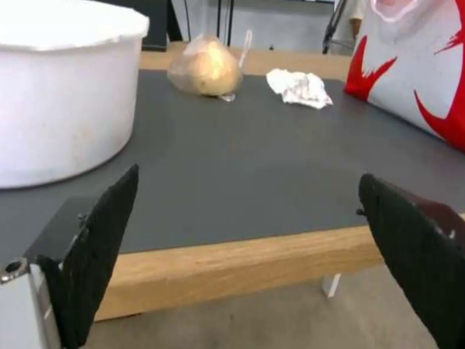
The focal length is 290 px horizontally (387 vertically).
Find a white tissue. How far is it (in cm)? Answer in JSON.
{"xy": [298, 87], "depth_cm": 47.4}
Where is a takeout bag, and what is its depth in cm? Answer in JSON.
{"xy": [431, 62], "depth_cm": 38.6}
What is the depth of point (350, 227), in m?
0.241
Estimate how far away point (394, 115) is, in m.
0.483
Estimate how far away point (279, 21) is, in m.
3.268
